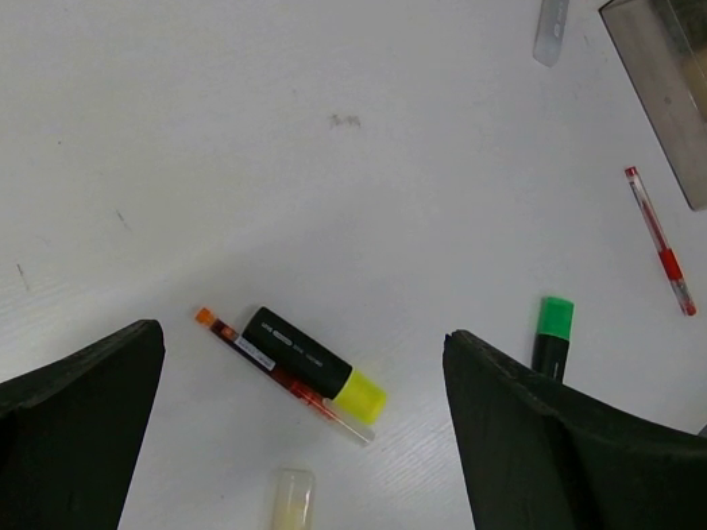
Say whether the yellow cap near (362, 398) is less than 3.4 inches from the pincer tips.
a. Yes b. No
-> b
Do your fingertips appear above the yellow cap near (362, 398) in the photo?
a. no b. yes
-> b
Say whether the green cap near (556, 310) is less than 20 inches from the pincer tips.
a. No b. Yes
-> b
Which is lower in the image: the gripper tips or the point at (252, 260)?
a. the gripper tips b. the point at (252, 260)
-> a
